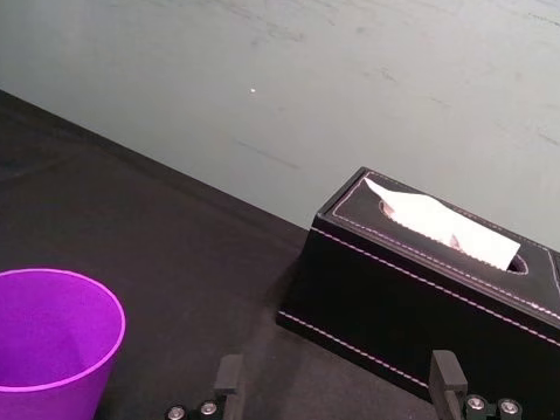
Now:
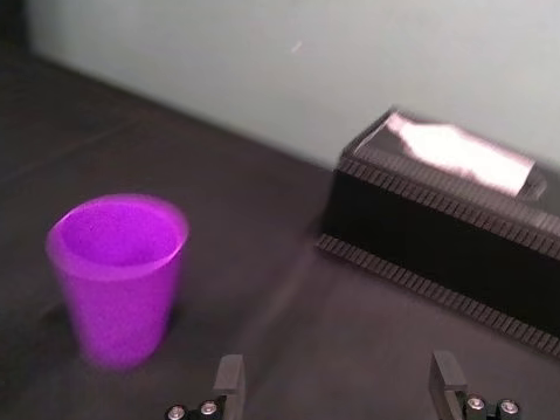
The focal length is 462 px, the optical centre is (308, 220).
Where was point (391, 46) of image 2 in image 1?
[351, 98]
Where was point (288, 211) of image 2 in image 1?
[244, 272]
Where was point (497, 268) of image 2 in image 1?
[484, 354]
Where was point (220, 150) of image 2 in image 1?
[167, 196]
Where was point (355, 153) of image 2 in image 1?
[332, 217]
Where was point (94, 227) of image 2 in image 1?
[3, 305]
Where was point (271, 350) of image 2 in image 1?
out of view
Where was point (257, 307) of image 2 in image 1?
[209, 397]
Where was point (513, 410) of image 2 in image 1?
on the gripper
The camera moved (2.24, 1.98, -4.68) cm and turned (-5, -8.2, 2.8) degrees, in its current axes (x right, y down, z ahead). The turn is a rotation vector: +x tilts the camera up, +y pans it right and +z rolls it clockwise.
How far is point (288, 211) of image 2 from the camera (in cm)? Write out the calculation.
Match in image 1: (244, 272)
Lens distortion: small
With the camera's turn undone = (244, 272) rotated by (5, 8.2, -2.8) degrees = (312, 233)
Disparity in x = 312 − 288 = 24 px
Pixels from centre = 312 − 308 = 4 px
Depth = (focal length × move right − pixels from centre × move ahead) ÷ disparity = (462 × 2.24 − 4 × (-4.68)) ÷ 24 = (1034.88 − (-18.72)) ÷ 24 = 1053.6 ÷ 24 = 43.9 cm
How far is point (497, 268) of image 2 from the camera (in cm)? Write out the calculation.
Match in image 1: (484, 354)
Lens distortion: small
With the camera's turn undone = (484, 354) rotated by (5, 8.2, -2.8) degrees = (566, 308)
Disparity in x = 566 − 497 = 69 px
Pixels from centre = 566 − 308 = 258 px
Depth = (focal length × move right − pixels from centre × move ahead) ÷ disparity = (462 × 2.24 − 258 × (-4.68)) ÷ 69 = (1034.88 − (-1207.44)) ÷ 69 = 2242.32 ÷ 69 = 32.5 cm
